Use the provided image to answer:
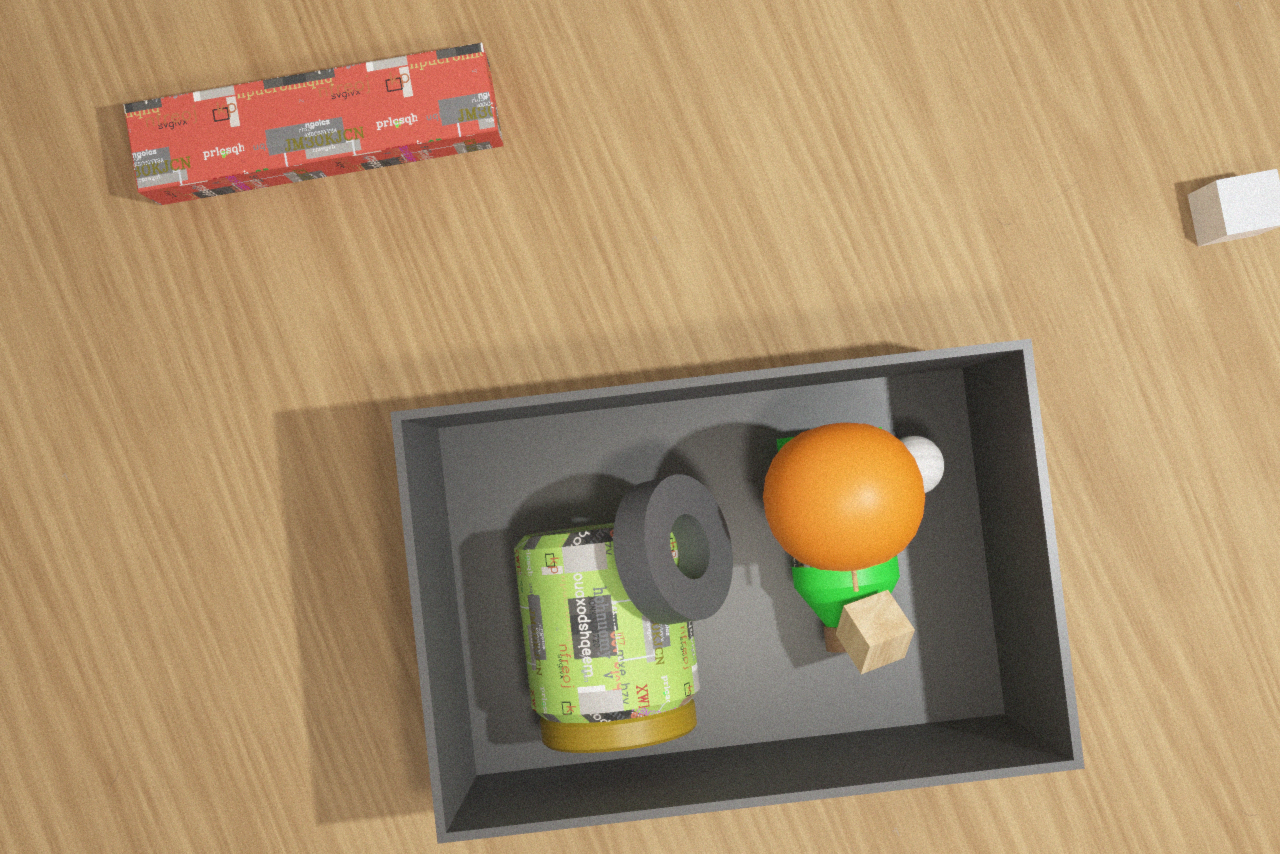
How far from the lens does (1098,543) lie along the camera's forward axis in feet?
2.434

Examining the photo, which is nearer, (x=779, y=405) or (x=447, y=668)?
(x=447, y=668)

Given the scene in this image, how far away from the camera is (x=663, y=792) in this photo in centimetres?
64.7

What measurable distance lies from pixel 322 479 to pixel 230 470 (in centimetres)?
5.1

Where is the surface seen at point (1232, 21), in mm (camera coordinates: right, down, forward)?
(331, -227, 751)

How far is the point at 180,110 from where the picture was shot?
2.336ft

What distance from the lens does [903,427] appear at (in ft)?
2.431

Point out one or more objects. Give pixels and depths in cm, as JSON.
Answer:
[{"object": "cube", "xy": [874, 631], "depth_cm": 66.2}, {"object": "jar", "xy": [599, 648], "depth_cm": 65.0}]

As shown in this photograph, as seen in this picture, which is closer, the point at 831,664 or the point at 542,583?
the point at 542,583

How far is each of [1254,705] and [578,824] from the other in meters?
0.387

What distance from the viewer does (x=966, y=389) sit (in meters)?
0.738

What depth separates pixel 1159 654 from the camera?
740 millimetres

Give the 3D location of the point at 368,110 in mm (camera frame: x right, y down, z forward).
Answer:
(-144, -168, 712)

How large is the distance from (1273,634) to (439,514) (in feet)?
1.513

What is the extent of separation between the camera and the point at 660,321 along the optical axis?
29.35 inches

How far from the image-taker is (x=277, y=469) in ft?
2.436

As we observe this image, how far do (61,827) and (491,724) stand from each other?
24.2cm
